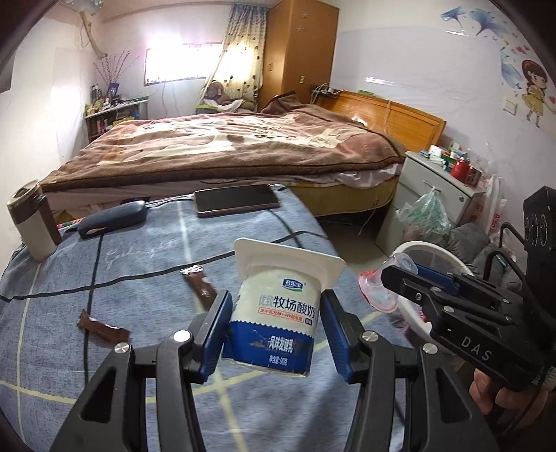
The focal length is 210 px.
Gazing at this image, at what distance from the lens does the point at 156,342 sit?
18.2 cm

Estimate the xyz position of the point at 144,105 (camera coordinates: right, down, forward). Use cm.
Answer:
(-148.2, -152.6, 173.0)

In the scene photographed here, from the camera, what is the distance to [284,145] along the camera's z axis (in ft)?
3.038

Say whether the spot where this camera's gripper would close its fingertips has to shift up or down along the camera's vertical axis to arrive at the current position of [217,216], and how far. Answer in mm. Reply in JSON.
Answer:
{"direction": "up", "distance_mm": 74}

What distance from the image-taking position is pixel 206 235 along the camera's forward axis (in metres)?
0.313

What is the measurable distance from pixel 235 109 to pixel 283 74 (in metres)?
0.723

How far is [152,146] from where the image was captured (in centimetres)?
83.4

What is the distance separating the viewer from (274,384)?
16.7 cm

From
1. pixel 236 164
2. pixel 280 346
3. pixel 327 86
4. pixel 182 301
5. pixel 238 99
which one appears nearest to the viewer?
pixel 280 346

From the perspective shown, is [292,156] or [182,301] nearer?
[182,301]

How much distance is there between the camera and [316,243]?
1.038ft

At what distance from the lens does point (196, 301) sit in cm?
22.9

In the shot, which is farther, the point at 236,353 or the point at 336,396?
the point at 336,396

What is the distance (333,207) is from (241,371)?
824mm

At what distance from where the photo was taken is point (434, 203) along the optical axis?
28.38 inches

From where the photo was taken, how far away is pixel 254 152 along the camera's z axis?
838 millimetres

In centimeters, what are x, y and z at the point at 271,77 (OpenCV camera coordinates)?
(-3.6, -181.2, 188.1)

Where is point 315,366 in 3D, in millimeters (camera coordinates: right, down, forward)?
(40, 126, 183)

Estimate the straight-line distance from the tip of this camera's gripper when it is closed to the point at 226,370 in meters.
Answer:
0.109

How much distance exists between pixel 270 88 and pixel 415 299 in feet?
8.330

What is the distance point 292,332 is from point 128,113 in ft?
8.618

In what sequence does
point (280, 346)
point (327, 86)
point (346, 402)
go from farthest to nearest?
point (327, 86), point (346, 402), point (280, 346)

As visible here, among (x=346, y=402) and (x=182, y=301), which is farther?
(x=182, y=301)

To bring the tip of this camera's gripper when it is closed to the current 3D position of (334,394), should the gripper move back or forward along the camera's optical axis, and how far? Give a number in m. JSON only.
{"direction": "forward", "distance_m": 0.027}

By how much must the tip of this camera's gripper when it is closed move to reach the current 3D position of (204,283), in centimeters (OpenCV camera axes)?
(-8.6, 1.8, 11.8)

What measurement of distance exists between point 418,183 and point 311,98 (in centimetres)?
149.5

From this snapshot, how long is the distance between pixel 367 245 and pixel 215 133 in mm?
1085
